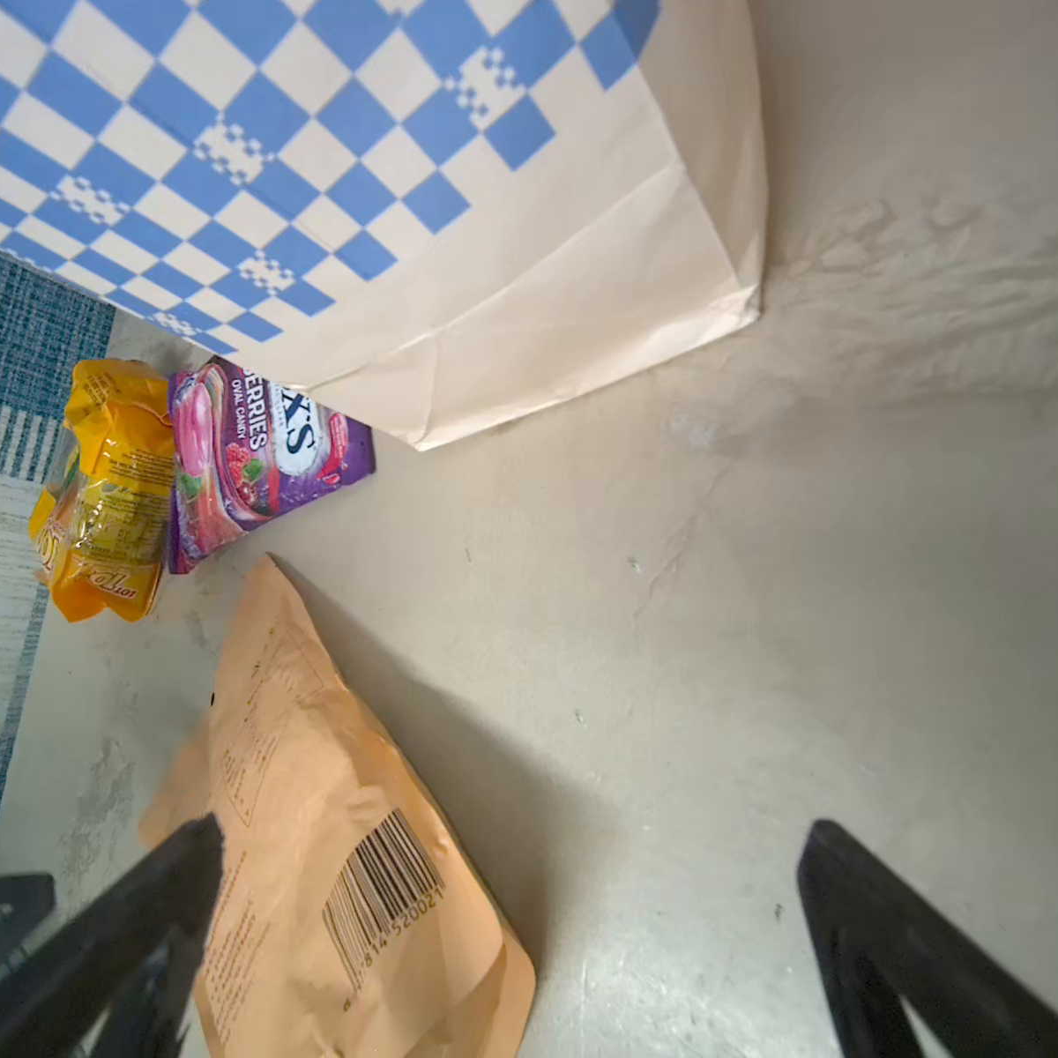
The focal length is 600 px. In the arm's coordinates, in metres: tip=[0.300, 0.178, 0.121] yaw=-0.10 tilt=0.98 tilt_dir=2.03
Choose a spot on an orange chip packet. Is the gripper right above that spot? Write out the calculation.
Orange chip packet: at (363, 945)
Where the gripper would land: (730, 799)
Gap right in the image ≈ -0.100 m
Gap up in the image ≈ -0.040 m
Image right, in the arm's axes = (cos(yaw), sin(yaw)) = (cos(-0.10), sin(-0.10)) = (0.995, -0.100)
Image up, in the arm's axes = (-sin(yaw), cos(yaw)) = (0.100, 0.995)
Move = gap right · image right + gap up · image up = -0.100 · (0.995, -0.100) + (-0.040) · (0.100, 0.995) = (-0.104, -0.030) m
Goal = tip + move = (0.300, 0.178) + (-0.104, -0.030) = (0.196, 0.148) m
Length of the move = √((-0.104)² + (-0.030)²) = 0.108 m
Lined up (within 0.02 m)? 0.108 ≥ 0.02, so no
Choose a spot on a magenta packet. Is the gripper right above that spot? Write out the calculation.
Magenta packet: at (269, 450)
Where the gripper would land: (730, 799)
Gap right in the image ≈ -0.225 m
Gap up in the image ≈ 0.157 m
Image right, in the arm's axes = (cos(yaw), sin(yaw)) = (cos(-0.10), sin(-0.10)) = (0.995, -0.100)
Image up, in the arm's axes = (-sin(yaw), cos(yaw)) = (0.100, 0.995)
Move = gap right · image right + gap up · image up = -0.225 · (0.995, -0.100) + 0.157 · (0.100, 0.995) = (-0.208, 0.179) m
Goal = tip + move = (0.300, 0.178) + (-0.208, 0.179) = (0.092, 0.357) m
Length of the move = √((-0.208)² + 0.179²) = 0.274 m
Lined up (within 0.02 m)? 0.274 ≥ 0.02, so no
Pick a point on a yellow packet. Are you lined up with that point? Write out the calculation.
Yellow packet: at (99, 519)
Where the gripper would land: (730, 799)
Gap right in the image ≈ -0.378 m
Gap up in the image ≈ 0.144 m
Image right, in the arm's axes = (cos(yaw), sin(yaw)) = (cos(-0.10), sin(-0.10)) = (0.995, -0.100)
Image up, in the arm's axes = (-sin(yaw), cos(yaw)) = (0.100, 0.995)
Move = gap right · image right + gap up · image up = -0.378 · (0.995, -0.100) + 0.144 · (0.100, 0.995) = (-0.362, 0.181) m
Goal = tip + move = (0.300, 0.178) + (-0.362, 0.181) = (-0.062, 0.359) m
Length of the move = √((-0.362)² + 0.181²) = 0.405 m
Lined up (within 0.02 m)? 0.405 ≥ 0.02, so no
